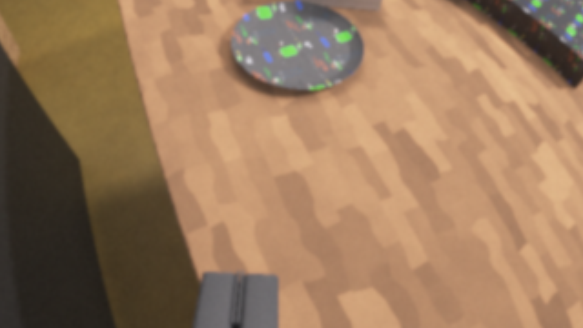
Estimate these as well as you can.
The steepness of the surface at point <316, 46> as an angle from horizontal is 0°.
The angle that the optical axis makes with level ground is 60°.
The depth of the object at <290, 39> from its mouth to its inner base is 0.3 inches.
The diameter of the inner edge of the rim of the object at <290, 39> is 6.1 inches.
